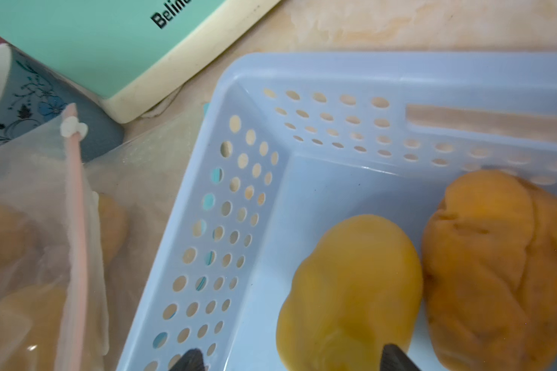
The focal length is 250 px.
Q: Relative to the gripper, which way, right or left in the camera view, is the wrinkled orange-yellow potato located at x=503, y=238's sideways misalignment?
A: right
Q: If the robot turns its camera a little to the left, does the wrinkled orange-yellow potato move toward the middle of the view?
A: no
